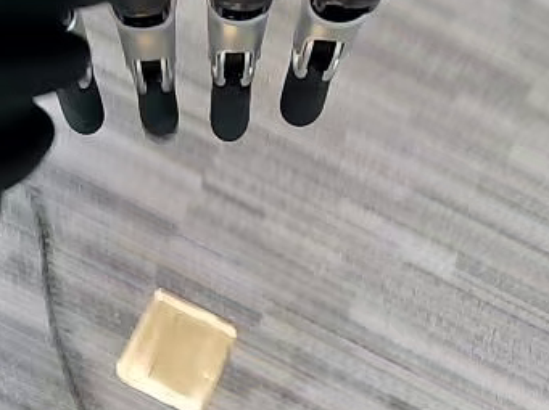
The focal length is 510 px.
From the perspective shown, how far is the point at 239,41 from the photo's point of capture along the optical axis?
0.167m

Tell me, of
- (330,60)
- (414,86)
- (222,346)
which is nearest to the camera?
(330,60)

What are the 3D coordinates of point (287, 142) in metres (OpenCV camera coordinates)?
(0.015, -0.081, 0.686)

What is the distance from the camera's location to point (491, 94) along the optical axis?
793mm

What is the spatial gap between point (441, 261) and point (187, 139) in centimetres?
35.8

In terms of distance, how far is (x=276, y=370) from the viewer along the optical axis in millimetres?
587

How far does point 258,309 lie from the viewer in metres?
0.605

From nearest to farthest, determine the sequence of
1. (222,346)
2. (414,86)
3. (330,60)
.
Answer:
1. (330,60)
2. (222,346)
3. (414,86)

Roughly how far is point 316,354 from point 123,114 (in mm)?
382

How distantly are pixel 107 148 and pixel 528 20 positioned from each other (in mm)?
653

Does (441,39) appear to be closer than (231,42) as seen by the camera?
No

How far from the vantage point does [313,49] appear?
15.5cm

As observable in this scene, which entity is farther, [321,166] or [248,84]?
[321,166]

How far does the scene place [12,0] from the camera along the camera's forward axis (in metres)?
0.051

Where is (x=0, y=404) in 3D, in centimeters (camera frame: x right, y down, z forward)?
(-29.4, 21.5, 49.6)

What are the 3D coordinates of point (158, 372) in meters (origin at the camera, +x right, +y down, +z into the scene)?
(-0.129, 0.188, 0.545)

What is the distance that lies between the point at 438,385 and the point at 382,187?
253 mm

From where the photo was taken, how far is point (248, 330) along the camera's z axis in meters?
0.593

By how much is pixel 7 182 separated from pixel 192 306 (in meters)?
0.539

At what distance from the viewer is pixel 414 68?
0.772 m

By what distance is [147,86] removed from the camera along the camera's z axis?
0.577 feet

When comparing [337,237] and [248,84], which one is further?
[337,237]

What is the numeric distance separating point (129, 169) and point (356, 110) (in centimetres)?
31.6
